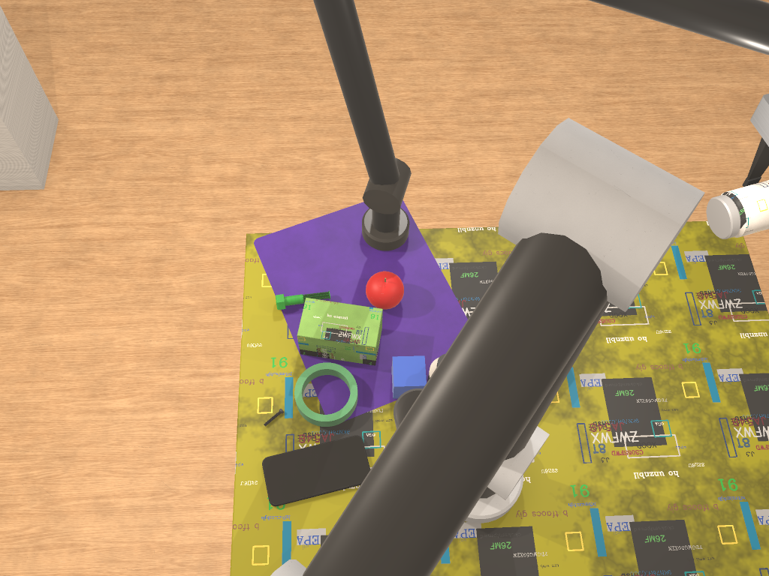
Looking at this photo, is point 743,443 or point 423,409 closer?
point 423,409

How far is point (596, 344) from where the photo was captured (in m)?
1.286

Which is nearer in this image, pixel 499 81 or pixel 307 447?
pixel 307 447

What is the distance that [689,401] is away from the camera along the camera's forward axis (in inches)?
48.84

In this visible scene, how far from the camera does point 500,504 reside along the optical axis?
3.674ft

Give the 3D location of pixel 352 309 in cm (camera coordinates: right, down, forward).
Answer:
(-5.1, 3.4, 122.8)

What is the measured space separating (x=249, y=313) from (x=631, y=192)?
34.40 inches

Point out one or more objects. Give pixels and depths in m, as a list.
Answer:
- jar (740, 211): 1.037 m
- block (408, 374): 1.198 m

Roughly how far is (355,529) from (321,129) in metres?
2.212

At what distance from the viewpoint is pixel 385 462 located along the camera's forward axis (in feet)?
1.846

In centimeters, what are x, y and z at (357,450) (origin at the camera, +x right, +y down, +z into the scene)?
(-4.2, 24.8, 118.2)

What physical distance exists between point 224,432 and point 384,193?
1126 mm

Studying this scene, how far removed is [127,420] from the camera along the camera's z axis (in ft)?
6.962

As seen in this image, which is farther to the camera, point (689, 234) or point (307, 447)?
point (689, 234)

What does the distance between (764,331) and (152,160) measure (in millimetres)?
1944

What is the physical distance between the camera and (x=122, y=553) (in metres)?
1.952

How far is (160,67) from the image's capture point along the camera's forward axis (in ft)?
9.056

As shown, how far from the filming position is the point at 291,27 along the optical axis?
9.425ft
